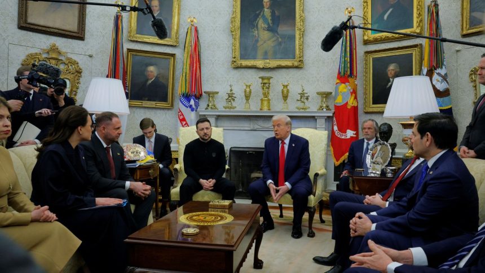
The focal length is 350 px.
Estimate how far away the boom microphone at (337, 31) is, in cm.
294.1
